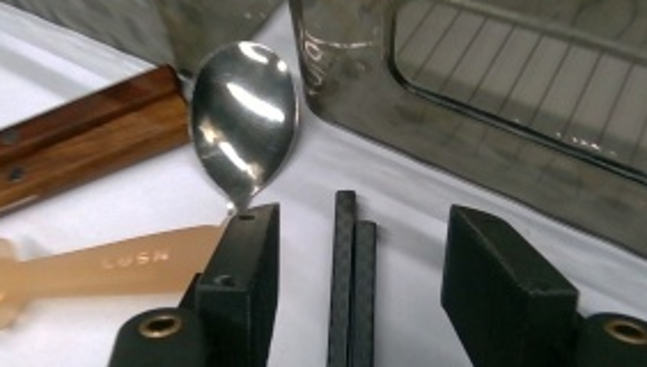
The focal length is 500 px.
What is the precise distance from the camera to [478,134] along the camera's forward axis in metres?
0.133

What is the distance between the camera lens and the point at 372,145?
166 mm

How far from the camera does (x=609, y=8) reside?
91 mm

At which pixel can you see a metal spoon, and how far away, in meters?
(244, 122), 0.162 meters

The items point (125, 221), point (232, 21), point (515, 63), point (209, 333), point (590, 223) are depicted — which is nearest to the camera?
point (209, 333)

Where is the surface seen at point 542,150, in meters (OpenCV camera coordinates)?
(0.054, -0.008, 0.125)

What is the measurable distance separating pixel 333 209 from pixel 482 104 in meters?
0.055

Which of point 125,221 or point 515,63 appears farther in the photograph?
point 125,221

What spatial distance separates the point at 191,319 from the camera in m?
0.064

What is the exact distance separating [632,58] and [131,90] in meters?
0.149

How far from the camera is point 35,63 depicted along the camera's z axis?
8.02 inches

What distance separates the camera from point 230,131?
0.161 m

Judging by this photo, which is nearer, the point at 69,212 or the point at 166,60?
the point at 69,212

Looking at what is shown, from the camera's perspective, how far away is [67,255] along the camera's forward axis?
13.9 centimetres

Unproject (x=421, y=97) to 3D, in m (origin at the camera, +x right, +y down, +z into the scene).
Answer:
(0.026, -0.023, 0.135)

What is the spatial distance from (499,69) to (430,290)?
61 millimetres

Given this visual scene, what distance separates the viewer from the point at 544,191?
0.137 metres

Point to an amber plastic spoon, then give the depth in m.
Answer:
[74, 269], 0.137 m

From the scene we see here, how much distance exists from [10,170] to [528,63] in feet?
0.522
